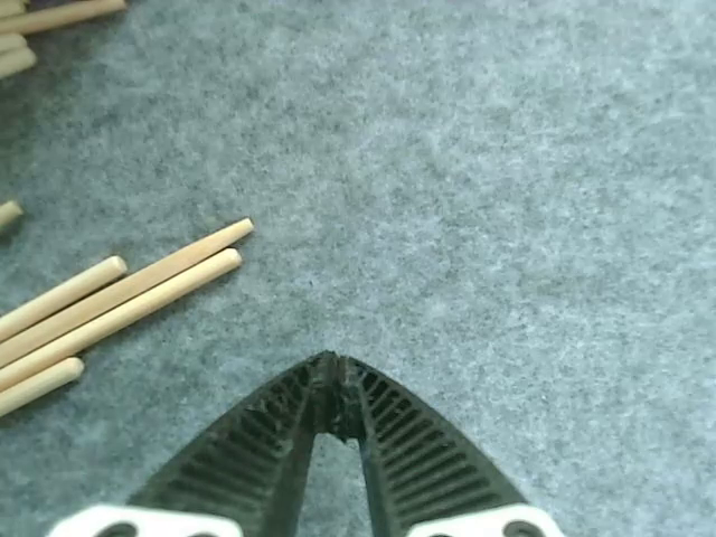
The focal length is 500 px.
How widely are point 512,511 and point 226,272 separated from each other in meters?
0.10

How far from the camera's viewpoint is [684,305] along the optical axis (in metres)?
0.14

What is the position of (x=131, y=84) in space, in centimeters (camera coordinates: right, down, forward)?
(-7.2, -5.5, 15.2)

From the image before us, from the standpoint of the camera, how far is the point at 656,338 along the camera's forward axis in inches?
5.44

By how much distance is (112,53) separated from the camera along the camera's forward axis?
15.4cm

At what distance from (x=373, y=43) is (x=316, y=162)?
0.136 ft

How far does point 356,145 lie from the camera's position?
0.15m

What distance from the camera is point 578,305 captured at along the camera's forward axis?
0.14m

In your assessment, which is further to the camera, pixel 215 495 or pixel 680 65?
pixel 680 65

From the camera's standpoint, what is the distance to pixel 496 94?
0.493 feet

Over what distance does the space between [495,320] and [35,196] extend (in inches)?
5.37

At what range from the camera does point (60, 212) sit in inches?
5.73

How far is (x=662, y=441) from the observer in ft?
0.44

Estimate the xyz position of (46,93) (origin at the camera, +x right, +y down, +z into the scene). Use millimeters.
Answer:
(-98, -53, 152)

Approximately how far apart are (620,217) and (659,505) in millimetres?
77

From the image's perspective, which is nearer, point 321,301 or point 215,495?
point 215,495

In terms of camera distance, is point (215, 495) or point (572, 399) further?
point (572, 399)

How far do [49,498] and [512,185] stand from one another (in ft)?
0.50

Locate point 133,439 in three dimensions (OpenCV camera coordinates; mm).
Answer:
(-63, 45, 135)

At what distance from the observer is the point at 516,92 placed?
0.15 metres
